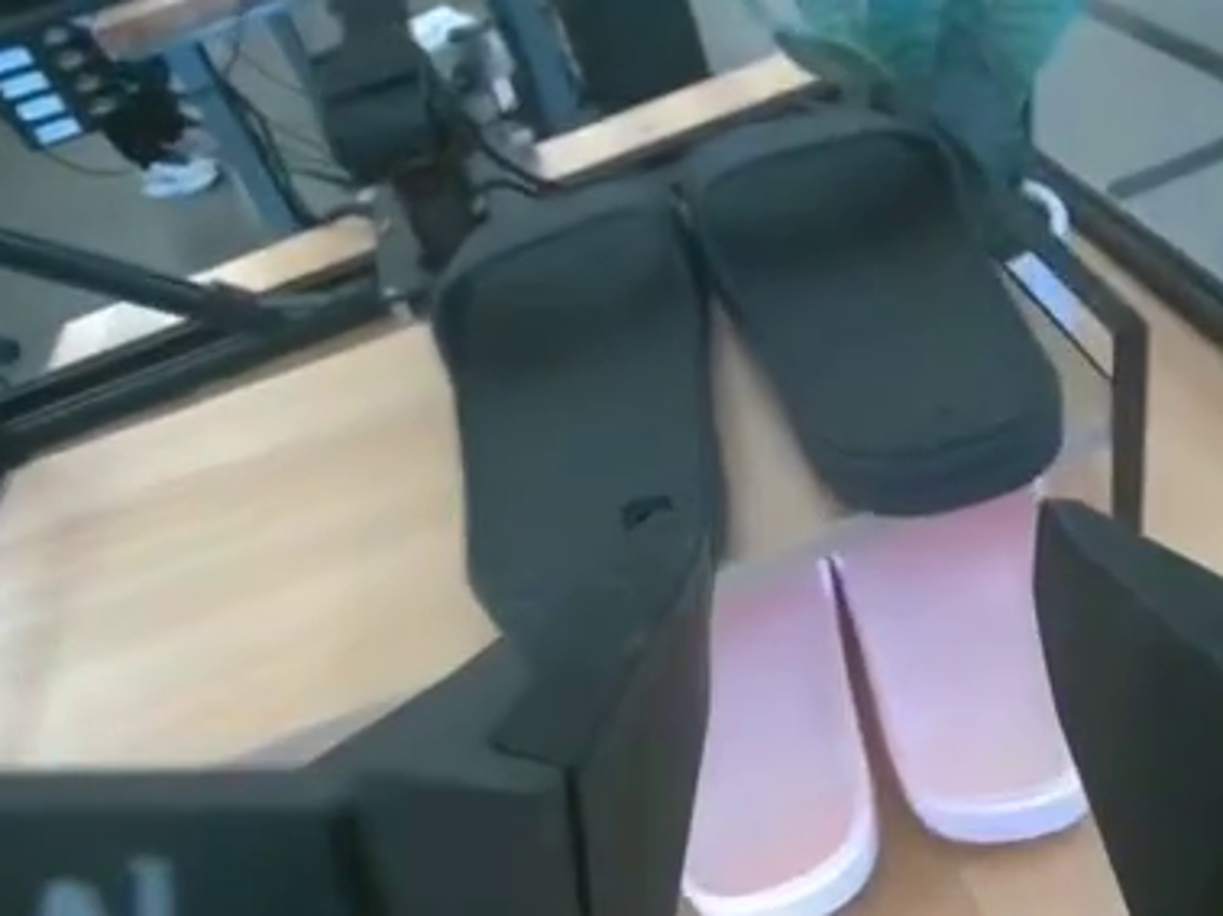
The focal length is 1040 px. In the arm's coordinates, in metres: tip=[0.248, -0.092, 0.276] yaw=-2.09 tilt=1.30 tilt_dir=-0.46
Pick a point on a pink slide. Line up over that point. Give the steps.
Pink slide: pixel (939, 600)
Going straight down, the gripper lands: below the image
Gap right in the image ≈ 0.006 m
Gap up in the image ≈ 0.212 m
Image right, in the arm's axes = (cos(yaw), sin(yaw)) = (cos(-2.09), sin(-2.09)) = (-0.496, -0.868)
Image up, in the arm's axes = (-sin(yaw), cos(yaw)) = (0.868, -0.496)
Move = gap right · image right + gap up · image up = 0.006 · (-0.496, -0.868) + 0.212 · (0.868, -0.496) = (0.181, -0.110) m
Target = tip + move = (0.248, -0.092) + (0.181, -0.110) = (0.429, -0.202) m
Distance to move = √(0.181² + (-0.110)²) = 0.212 m
Lined up already (within 0.02 m)? 0.212 ≥ 0.02, so no
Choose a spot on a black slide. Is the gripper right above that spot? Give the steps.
Black slide: pixel (859, 283)
Going straight down, the gripper lands: below the image
Gap right in the image ≈ -0.002 m
Gap up in the image ≈ 0.219 m
Image right, in the arm's axes = (cos(yaw), sin(yaw)) = (cos(-2.09), sin(-2.09)) = (-0.496, -0.868)
Image up, in the arm's axes = (-sin(yaw), cos(yaw)) = (0.868, -0.496)
Move = gap right · image right + gap up · image up = -0.002 · (-0.496, -0.868) + 0.219 · (0.868, -0.496) = (0.191, -0.107) m
Target = tip + move = (0.248, -0.092) + (0.191, -0.107) = (0.439, -0.199) m
Distance to move = √(0.191² + (-0.107)²) = 0.219 m
Lined up (within 0.02 m)? 0.219 ≥ 0.02, so no
